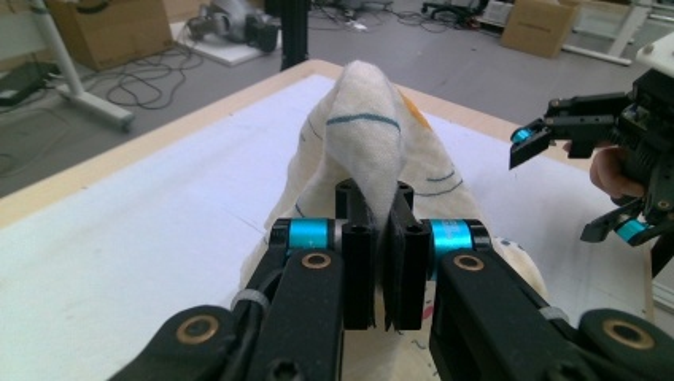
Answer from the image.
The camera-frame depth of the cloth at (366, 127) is 0.09 meters.
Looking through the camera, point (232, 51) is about 2.21 meters away.
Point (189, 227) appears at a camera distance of 0.33 meters.
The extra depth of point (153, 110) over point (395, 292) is 1.61 meters.
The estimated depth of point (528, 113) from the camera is 1.97 meters.
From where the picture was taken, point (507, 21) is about 2.72 meters away.
